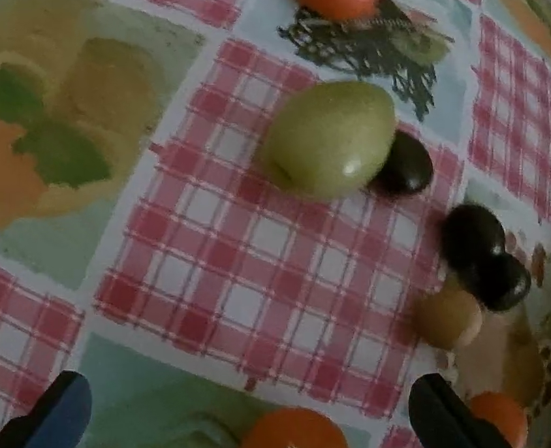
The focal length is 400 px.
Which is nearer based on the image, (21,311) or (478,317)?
(21,311)

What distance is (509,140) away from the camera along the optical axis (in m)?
0.193

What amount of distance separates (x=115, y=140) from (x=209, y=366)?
0.087 meters

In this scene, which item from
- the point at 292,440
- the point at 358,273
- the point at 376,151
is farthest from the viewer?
the point at 358,273

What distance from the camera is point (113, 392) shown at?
4.62 inches

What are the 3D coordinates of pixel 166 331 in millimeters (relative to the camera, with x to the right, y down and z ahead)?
(-36, 36, 128)

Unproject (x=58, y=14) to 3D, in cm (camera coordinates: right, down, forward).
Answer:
(-9.2, -9.4, 13.9)

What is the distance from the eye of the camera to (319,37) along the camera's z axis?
0.558 feet

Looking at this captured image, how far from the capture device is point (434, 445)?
0.283 ft

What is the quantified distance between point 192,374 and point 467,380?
121 millimetres

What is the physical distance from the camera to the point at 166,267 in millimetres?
132

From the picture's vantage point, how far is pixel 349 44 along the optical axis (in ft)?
0.571

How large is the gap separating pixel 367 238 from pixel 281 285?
1.59 inches

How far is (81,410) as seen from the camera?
8.8 cm

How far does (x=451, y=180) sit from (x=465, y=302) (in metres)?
0.061

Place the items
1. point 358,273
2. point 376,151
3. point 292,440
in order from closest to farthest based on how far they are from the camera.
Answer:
1. point 292,440
2. point 376,151
3. point 358,273

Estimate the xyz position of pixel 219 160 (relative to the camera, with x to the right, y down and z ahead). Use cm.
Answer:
(-2.0, -2.3, 14.5)

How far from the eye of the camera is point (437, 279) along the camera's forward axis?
0.162 m

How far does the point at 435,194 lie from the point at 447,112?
46mm

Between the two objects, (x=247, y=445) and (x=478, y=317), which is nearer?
(x=247, y=445)

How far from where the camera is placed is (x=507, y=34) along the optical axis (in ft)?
0.708

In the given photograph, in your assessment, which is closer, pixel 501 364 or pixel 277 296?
pixel 277 296

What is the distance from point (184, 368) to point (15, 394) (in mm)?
62
